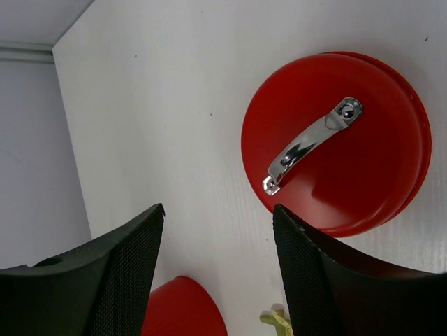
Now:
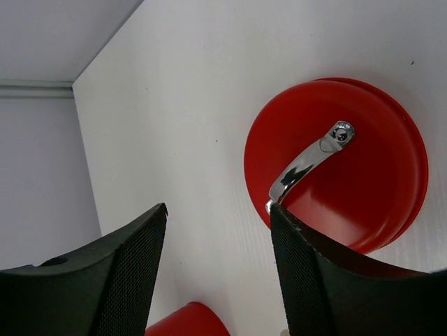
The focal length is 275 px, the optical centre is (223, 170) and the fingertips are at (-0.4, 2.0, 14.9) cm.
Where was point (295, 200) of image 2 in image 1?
[294, 177]
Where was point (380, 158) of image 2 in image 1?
[385, 138]
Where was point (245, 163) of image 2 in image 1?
[242, 139]
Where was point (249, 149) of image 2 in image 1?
[248, 124]
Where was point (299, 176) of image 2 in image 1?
[301, 154]
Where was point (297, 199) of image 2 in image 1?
[296, 176]
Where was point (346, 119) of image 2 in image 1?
[354, 95]
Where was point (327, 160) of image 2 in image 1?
[331, 138]
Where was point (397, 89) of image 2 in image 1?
[406, 66]
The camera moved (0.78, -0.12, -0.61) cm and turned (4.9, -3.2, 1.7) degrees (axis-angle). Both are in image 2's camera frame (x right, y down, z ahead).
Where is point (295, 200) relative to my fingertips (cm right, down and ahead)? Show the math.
In image 1: (294, 177)
Lens distortion: small
Corrected for the turn = (294, 177) rotated by (-4.9, 3.2, -1.7) degrees = (312, 199)
Disparity in x = 312 - 295 = 17 px
Pixels from centre = 312 - 223 = 89 px
Depth = (focal length × move right - pixels from centre × move ahead) / disparity = (275 × 0.78 - 89 × (-0.61)) / 17 = (214.5 - (-54.29)) / 17 = 268.79 / 17 = 15.8 cm
Right of the camera = (x - centre x) × depth / focal length = (295 - 223) × 15.8 / 275 = 4.1 cm
Down from the camera = (y - centre y) × depth / focal length = (200 - 170) × 15.8 / 275 = 1.7 cm
From the fingertips = (right, down, depth) - fingertips = (4.1, 1.7, 15.8) - (-0.4, 2.0, 14.9) = (4.5, -0.3, 0.9) cm
If I closed now, would that point be between the fingertips? maybe
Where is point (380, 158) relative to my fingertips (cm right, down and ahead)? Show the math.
In image 1: (385, 138)
Lens distortion: small
Corrected for the turn = (385, 138) rotated by (-4.9, 3.2, -1.7) degrees = (404, 156)
Disparity in x = 404 - 380 = 24 px
Pixels from centre = 404 - 223 = 181 px
Depth = (focal length × move right - pixels from centre × move ahead) / disparity = (275 × 0.78 - 181 × (-0.61)) / 24 = (214.5 - (-110.41)) / 24 = 324.91 / 24 = 13.5 cm
Right of the camera = (x - centre x) × depth / focal length = (380 - 223) × 13.5 / 275 = 7.7 cm
Down from the camera = (y - centre y) × depth / focal length = (158 - 170) × 13.5 / 275 = -0.6 cm
From the fingertips = (right, down, depth) - fingertips = (7.7, -0.6, 13.5) - (-0.4, 2.0, 14.9) = (8.1, -2.6, -1.4) cm
If I closed now, would that point be between the fingertips? no
